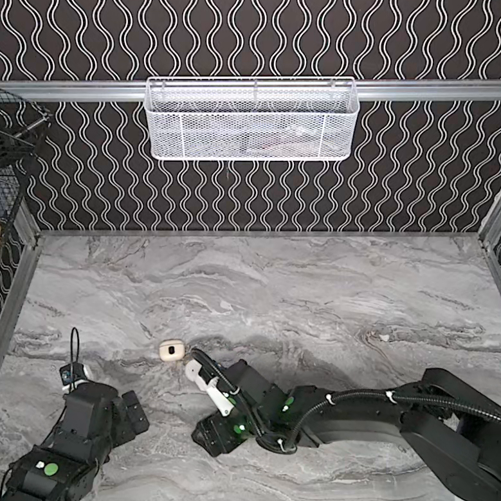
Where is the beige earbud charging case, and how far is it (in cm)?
(170, 351), 99.2 cm
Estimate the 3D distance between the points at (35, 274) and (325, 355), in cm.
70.5
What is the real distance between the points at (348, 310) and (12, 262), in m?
0.827
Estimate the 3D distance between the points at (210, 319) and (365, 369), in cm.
34.7
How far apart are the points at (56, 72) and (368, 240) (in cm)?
80.6
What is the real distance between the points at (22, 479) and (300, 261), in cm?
78.9
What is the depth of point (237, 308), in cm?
108.5
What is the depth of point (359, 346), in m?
1.025
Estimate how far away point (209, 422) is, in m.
0.796
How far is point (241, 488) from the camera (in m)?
0.844
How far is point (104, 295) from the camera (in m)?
1.107
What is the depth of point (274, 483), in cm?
85.2
